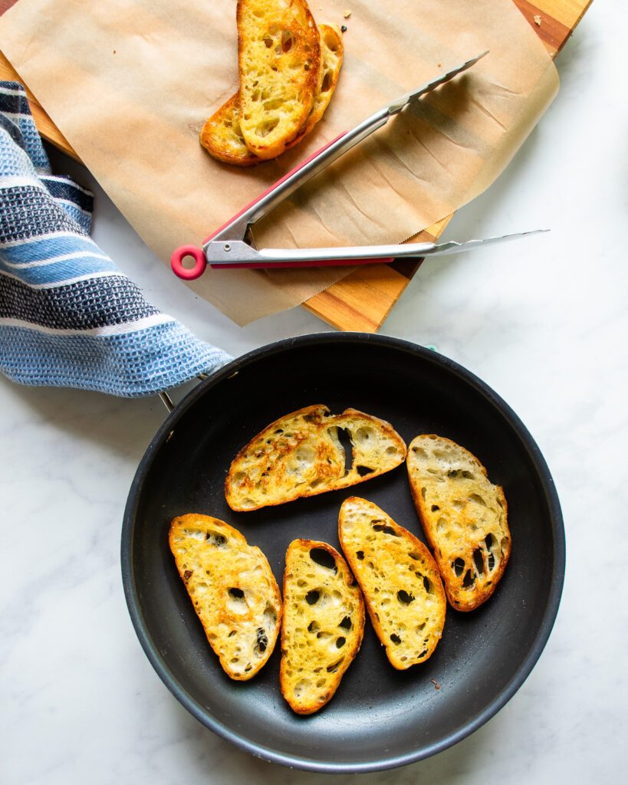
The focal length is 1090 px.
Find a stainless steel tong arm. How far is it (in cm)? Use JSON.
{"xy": [338, 255], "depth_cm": 72.1}
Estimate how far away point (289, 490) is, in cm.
74.5
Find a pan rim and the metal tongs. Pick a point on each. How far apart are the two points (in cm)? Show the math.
Pan rim: pixel (303, 759), depth ≈ 70.6 cm
Metal tongs: pixel (239, 228), depth ≈ 72.5 cm
Difference in the image plane ≈ 35.0 cm
Depth difference = 72.5 − 70.6 = 1.9 cm
Straight-line distance = √(difference in the image plane² + depth difference²) = √(35.0² + 1.9²) = 35.1 cm
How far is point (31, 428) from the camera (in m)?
0.773
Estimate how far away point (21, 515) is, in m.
0.771
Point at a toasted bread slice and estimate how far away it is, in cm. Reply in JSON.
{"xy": [309, 458], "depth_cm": 75.0}
